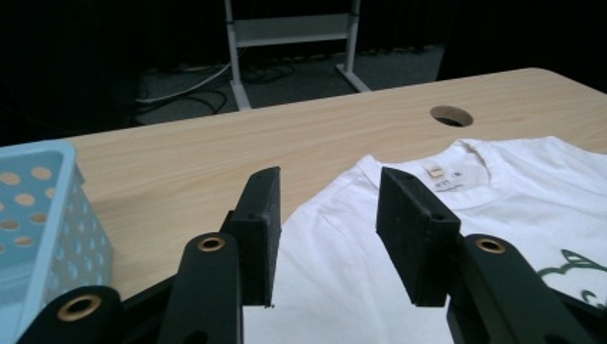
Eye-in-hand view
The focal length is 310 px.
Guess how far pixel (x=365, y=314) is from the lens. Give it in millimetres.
189 millimetres
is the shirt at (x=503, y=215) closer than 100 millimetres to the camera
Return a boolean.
false
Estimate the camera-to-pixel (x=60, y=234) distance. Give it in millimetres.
132 millimetres
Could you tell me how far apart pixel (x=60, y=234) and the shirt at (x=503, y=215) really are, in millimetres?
285 millimetres
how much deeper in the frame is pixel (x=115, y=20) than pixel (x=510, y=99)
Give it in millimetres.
1133 millimetres
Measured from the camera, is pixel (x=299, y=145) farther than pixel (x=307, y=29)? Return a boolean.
false
